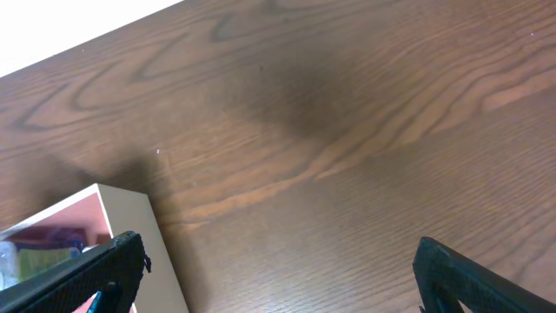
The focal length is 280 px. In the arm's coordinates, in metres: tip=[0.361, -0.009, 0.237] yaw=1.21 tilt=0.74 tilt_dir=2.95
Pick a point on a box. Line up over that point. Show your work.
Box: pixel (107, 209)
Spot straight below the gripper: (307, 247)
Gap right in the image ≈ -0.194 m
Gap up in the image ≈ 0.035 m
Image right, in the arm's axes = (cos(yaw), sin(yaw)) = (cos(1.21), sin(1.21)) = (0.353, 0.936)
Image up, in the arm's axes = (-sin(yaw), cos(yaw)) = (-0.936, 0.353)
Move = gap right × image right + gap up × image up = -0.194 × (0.353, 0.936) + 0.035 × (-0.936, 0.353) = (-0.101, -0.169) m
New position = tip + move = (0.361, -0.009) + (-0.101, -0.169) = (0.260, -0.178) m
Distance to move = √((-0.101)² + (-0.169)²) = 0.197 m
Lined up before the move (within 0.02 m)? 0.197 ≥ 0.02, so no
